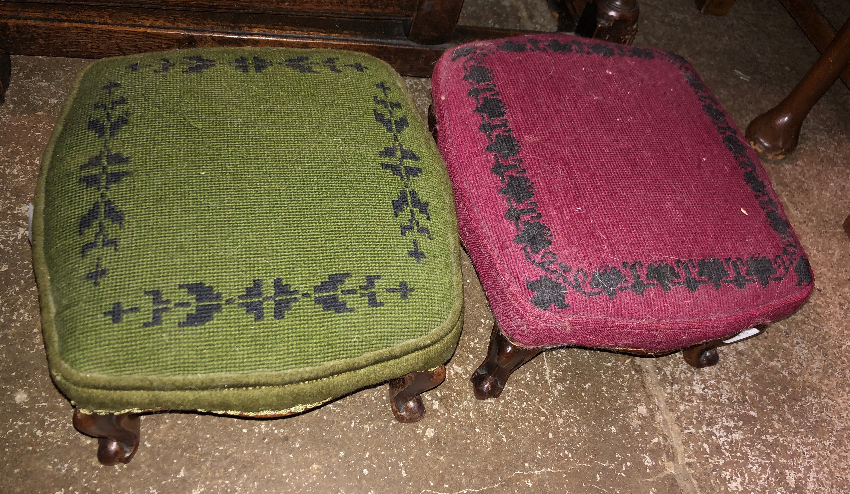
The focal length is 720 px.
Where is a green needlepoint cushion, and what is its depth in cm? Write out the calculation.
Location: (240, 232)
Opposite edges: (33, 246), (455, 222)
Size in the image = √((455 − 33)² + (246 − 222)²) = 423 px
Physical size ≈ 30.3 cm
Distance from the camera = focal length × physical size ÷ size in the image = 720 × 30.3 ÷ 423 = 51.6 cm
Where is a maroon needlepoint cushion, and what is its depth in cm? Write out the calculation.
Location: (610, 197)
Opposite edges: (434, 70), (779, 317)
Size in the image = √((779 − 434)² + (317 − 70)²) = 424 px
Physical size ≈ 34.6 cm
Distance from the camera = focal length × physical size ÷ size in the image = 720 × 34.6 ÷ 424 = 58.8 cm
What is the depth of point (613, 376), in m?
0.737
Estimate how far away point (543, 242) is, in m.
0.550
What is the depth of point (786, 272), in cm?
59.3
